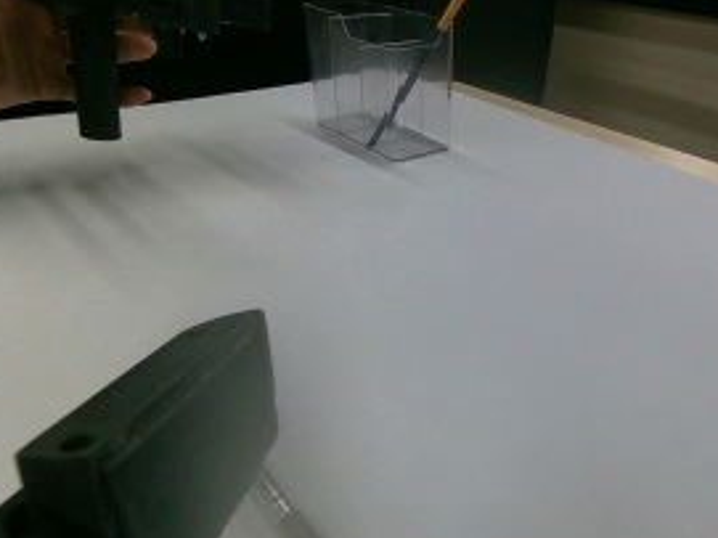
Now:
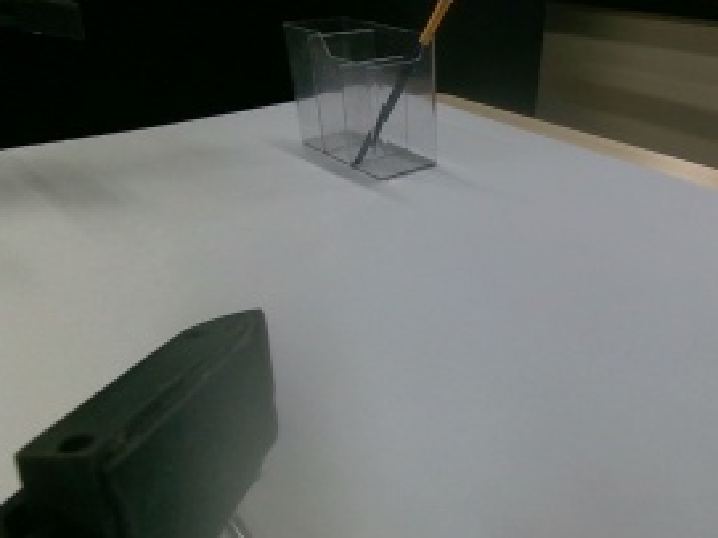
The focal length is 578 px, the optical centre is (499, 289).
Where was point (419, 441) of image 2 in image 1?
[437, 409]
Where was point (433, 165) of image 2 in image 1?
[446, 150]
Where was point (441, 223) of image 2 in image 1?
[455, 206]
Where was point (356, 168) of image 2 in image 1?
[370, 149]
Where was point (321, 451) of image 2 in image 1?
[343, 416]
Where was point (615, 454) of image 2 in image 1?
[625, 428]
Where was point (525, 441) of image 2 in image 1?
[539, 413]
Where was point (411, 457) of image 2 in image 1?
[429, 424]
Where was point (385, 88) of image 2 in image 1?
[402, 72]
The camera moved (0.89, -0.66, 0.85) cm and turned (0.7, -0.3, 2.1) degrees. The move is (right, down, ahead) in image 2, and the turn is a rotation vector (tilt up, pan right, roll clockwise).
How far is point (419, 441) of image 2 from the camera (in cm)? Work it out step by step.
Same point in image 1: (437, 409)
Lens distortion: small
With the camera's turn undone = (437, 409) rotated by (-0.7, 0.3, -2.1) degrees = (444, 418)
Shift in x = 444 - 419 = 25 px
Pixels from centre = 444 - 499 = -55 px
Depth = (focal length * move right - pixels from centre * move ahead) / shift = (578 * 0.89 - (-55) * 0.85) / 25 = (514.42 - (-46.75)) / 25 = 561.17 / 25 = 22.4 cm
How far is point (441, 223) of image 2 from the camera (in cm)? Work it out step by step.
Same point in image 1: (455, 206)
Lens distortion: small
With the camera's turn undone = (455, 206) rotated by (-0.7, 0.3, -2.1) degrees = (455, 215)
Shift in x = 455 - 441 = 14 px
Pixels from centre = 455 - 499 = -44 px
Depth = (focal length * move right - pixels from centre * move ahead) / shift = (578 * 0.89 - (-44) * 0.85) / 14 = (514.42 - (-37.4)) / 14 = 551.82 / 14 = 39.4 cm
